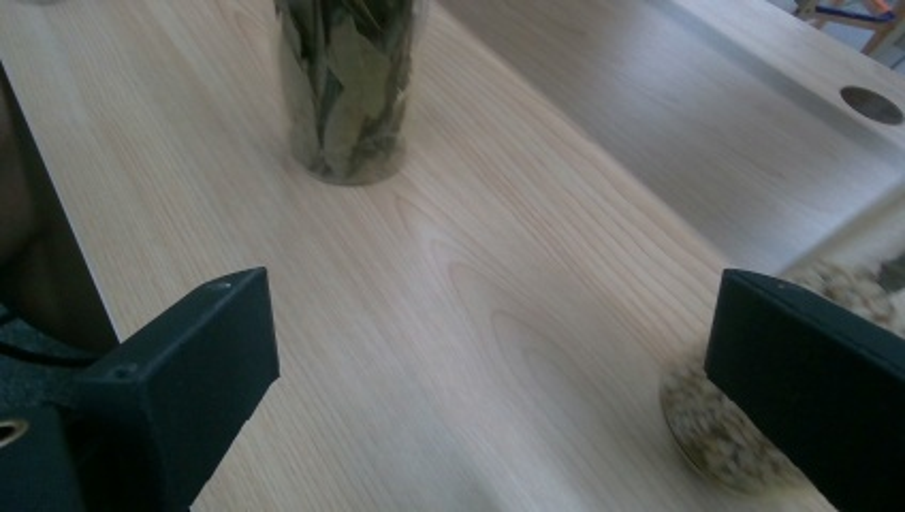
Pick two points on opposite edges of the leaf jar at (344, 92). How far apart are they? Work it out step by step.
True span ~ 5.7 cm
Endpoints: (287, 92), (408, 92)
Apparent span = 408 - 287 = 121 px
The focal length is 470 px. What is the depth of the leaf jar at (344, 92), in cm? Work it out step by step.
Depth = focal length * true span / apparent span = 470 * 5.7 / 121 = 22.1 cm
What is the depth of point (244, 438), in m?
0.162
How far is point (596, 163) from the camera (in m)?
0.278
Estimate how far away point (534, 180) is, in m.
0.262
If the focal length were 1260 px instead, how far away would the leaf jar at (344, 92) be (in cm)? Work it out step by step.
Depth = focal length * true span / apparent span = 1260 * 5.7 / 121 = 59.4 cm
